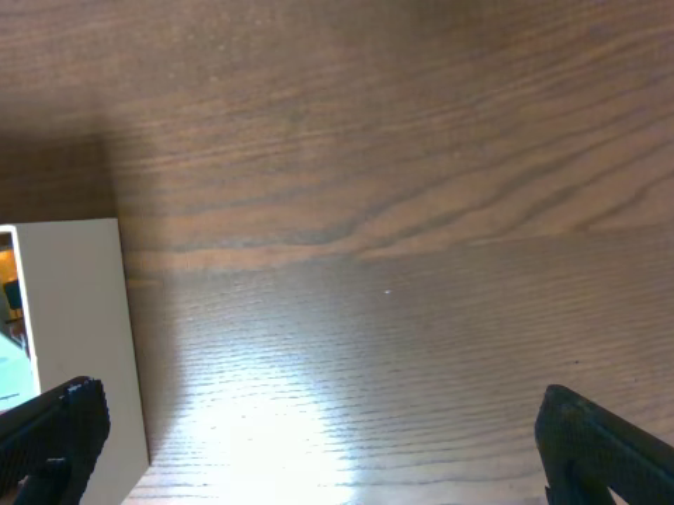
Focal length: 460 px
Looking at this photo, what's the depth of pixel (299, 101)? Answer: ~0.305 meters
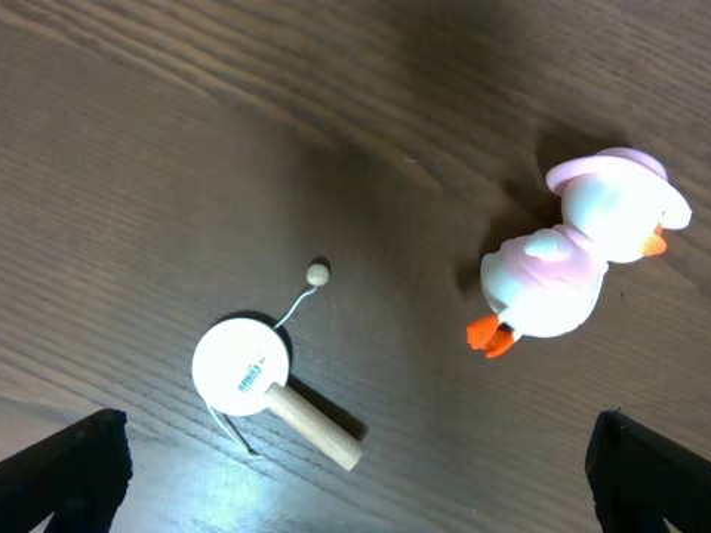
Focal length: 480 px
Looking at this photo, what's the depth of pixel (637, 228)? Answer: ~0.223 meters
